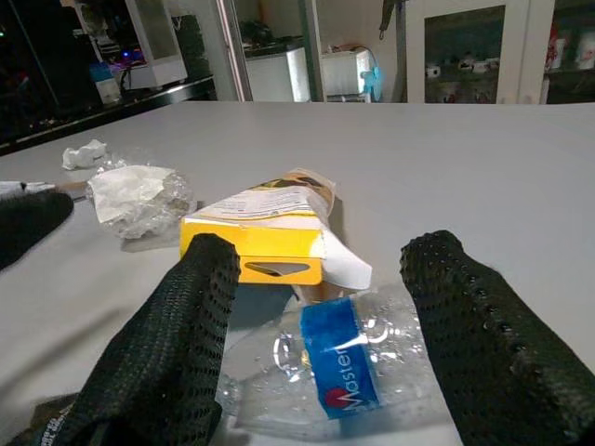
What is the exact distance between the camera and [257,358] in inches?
7.10

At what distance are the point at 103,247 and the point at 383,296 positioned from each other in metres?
0.29

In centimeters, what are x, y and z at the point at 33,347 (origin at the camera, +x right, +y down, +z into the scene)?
(-17.3, 8.6, 24.8)

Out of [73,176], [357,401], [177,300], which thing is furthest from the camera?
[73,176]

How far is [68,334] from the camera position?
0.25m

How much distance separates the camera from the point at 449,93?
118.6cm

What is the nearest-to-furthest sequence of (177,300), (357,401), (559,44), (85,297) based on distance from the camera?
(177,300)
(357,401)
(85,297)
(559,44)

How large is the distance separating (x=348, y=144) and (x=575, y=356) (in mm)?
450

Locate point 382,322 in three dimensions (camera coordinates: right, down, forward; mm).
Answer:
(38, 46, 165)

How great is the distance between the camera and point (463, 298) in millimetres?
74

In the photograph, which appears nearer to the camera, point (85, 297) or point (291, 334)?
point (291, 334)

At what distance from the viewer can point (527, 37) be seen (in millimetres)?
1001

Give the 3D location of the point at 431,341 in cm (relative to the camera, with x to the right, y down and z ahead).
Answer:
(3.2, 2.9, 8.9)

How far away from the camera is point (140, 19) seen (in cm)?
125.8

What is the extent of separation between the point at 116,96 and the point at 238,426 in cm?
143.1

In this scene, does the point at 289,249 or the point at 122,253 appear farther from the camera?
the point at 122,253

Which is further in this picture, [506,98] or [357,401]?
[506,98]

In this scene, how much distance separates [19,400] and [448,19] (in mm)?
1247

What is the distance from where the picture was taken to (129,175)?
0.36 metres

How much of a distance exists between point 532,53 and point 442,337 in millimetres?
1212

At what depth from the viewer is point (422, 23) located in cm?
110.1

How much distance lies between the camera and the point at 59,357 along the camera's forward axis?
23.6cm

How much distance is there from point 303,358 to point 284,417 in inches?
1.15
